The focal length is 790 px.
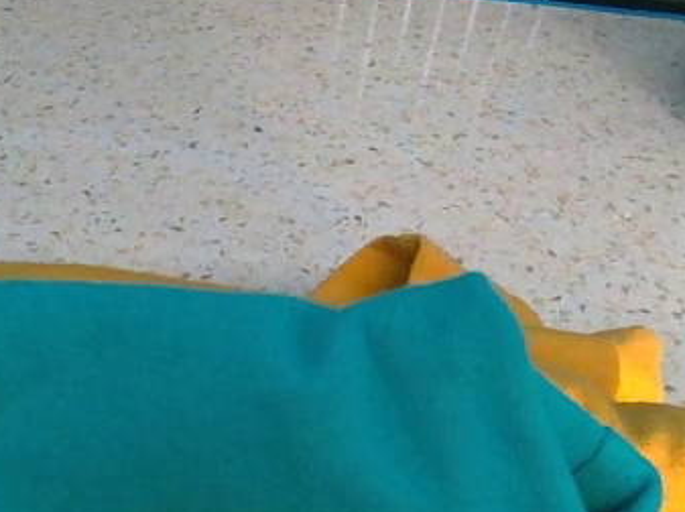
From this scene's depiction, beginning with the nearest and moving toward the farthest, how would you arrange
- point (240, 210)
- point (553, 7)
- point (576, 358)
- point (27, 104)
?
1. point (576, 358)
2. point (240, 210)
3. point (27, 104)
4. point (553, 7)

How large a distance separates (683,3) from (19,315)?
452 mm

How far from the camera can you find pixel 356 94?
33.6cm

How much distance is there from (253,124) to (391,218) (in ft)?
0.237

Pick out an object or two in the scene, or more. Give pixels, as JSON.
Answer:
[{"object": "yellow t-shirt", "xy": [651, 439]}]

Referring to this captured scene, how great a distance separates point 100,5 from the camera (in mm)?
371

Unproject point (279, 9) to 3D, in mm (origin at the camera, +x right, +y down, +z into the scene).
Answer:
(-31, -119, 387)

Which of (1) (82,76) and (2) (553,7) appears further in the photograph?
(2) (553,7)

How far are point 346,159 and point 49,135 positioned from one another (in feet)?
0.366

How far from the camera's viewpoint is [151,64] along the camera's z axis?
0.335 m

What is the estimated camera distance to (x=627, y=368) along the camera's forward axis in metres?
0.154

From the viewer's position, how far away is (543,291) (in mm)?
259

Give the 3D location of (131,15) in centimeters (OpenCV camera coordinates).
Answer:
(-9.9, -11.2, 36.6)

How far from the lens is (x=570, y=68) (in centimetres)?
37.4

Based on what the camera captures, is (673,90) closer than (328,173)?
No

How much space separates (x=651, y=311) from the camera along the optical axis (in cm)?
25.9

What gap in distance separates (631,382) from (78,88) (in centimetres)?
24.6

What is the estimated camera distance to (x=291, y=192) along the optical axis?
11.12 inches
